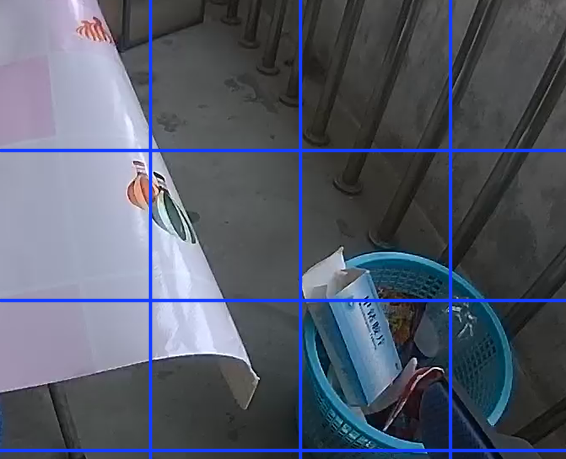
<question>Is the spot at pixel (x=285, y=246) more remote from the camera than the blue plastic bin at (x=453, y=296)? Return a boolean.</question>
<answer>true</answer>
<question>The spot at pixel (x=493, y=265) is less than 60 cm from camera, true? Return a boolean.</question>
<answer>false</answer>
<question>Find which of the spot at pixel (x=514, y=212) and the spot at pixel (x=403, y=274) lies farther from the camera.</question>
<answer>spot at pixel (x=514, y=212)</answer>
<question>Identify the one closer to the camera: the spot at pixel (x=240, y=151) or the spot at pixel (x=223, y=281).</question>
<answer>spot at pixel (x=223, y=281)</answer>
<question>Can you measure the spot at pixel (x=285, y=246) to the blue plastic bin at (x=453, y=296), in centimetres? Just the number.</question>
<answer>35.3</answer>
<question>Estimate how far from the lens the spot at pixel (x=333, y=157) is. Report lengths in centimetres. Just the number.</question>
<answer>108.1</answer>
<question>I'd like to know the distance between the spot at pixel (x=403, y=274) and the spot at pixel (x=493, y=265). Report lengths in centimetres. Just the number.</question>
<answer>28.8</answer>
